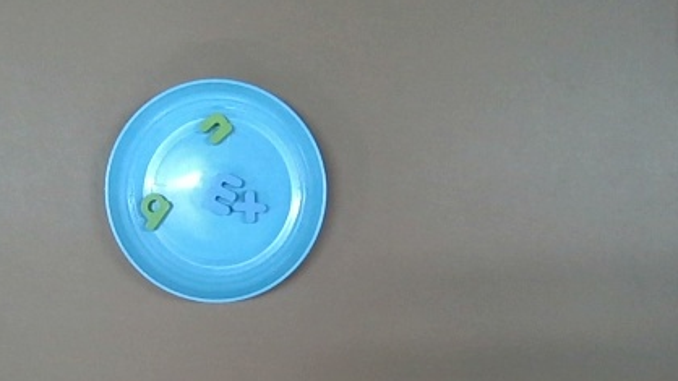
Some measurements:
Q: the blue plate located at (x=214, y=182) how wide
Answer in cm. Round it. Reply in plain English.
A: The width across the blue plate located at (x=214, y=182) works out to 20 cm.
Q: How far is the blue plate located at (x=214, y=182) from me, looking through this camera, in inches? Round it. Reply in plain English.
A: From the lens, the blue plate located at (x=214, y=182) is about 23 in away.
